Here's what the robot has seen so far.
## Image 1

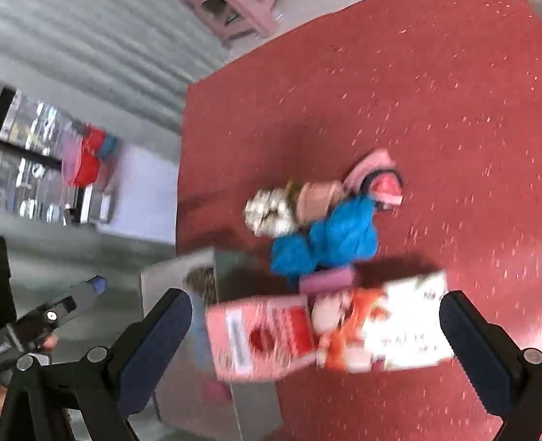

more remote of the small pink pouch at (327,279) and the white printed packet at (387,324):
small pink pouch
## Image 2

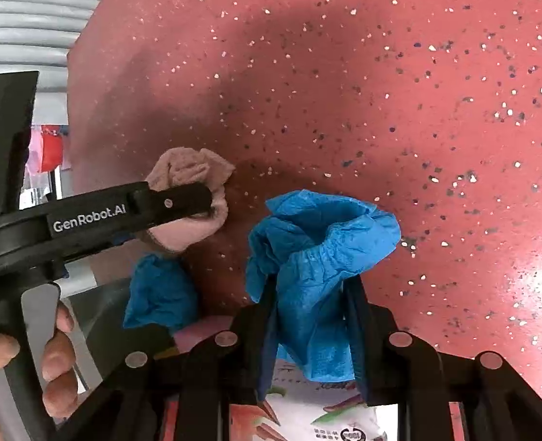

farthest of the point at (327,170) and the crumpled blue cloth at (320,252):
point at (327,170)
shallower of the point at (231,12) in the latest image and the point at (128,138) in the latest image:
point at (231,12) in the latest image
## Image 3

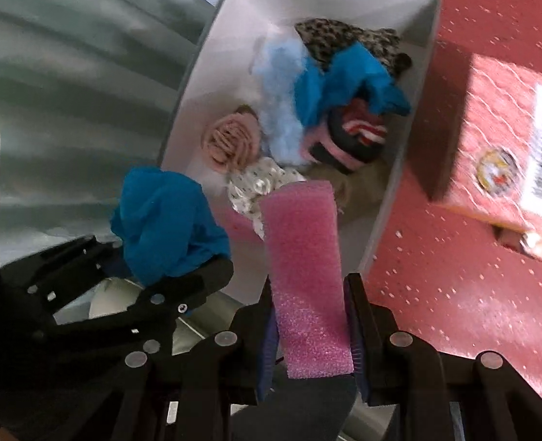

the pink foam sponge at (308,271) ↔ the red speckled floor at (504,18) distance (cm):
33.2
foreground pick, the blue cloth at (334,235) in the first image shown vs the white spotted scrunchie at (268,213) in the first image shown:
blue cloth
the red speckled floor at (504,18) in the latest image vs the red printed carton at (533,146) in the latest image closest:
red printed carton
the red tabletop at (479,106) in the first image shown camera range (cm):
29.5
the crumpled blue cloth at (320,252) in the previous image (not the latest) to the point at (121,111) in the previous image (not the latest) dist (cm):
29.8
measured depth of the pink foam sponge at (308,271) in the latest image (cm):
9.2
